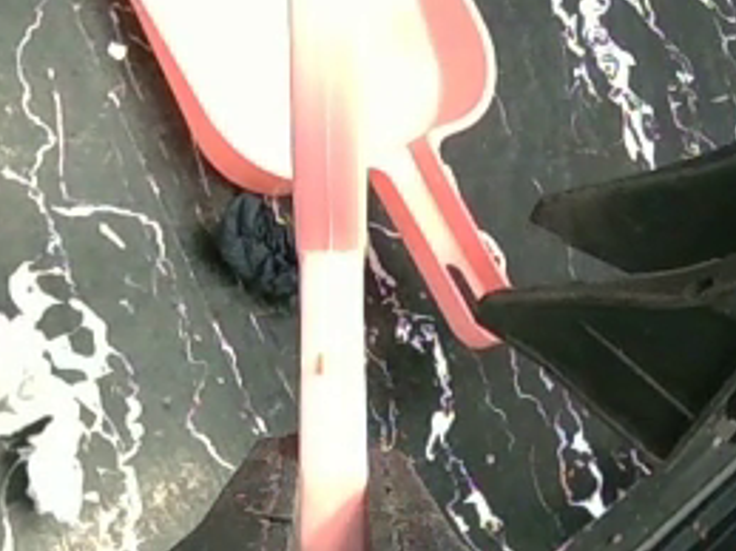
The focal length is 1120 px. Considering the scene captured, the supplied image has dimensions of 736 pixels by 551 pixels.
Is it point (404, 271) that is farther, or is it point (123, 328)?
point (404, 271)

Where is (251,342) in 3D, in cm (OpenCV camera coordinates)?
(-4.2, 2.4, 40.2)

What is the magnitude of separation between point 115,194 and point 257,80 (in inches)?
2.90

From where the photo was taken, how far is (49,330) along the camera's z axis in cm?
35.8

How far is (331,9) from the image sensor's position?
5.34 inches

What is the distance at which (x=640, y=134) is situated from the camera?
1.796 feet

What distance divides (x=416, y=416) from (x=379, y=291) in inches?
2.04

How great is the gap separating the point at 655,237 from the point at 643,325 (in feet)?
0.248

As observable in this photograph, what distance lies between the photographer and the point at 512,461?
0.468 metres

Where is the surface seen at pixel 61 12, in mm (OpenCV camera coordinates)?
(-103, -88, 377)

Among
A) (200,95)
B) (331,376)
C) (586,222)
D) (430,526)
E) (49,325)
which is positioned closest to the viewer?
(430,526)

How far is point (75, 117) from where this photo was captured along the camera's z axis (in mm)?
374

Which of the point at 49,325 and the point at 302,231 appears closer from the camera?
the point at 302,231

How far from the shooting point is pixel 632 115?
546 millimetres

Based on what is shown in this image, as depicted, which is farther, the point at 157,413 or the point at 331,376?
the point at 157,413

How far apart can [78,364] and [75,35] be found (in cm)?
11.1

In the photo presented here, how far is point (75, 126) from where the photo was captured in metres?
0.373

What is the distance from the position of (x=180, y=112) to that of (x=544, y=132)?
0.601 feet

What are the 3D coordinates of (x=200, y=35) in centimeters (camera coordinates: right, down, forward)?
(-6.0, -8.6, 40.4)

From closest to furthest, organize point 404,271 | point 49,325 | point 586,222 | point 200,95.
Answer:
1. point 49,325
2. point 200,95
3. point 586,222
4. point 404,271

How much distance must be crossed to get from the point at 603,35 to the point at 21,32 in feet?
0.947

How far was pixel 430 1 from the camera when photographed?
0.464m

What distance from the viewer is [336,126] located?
5.55 inches
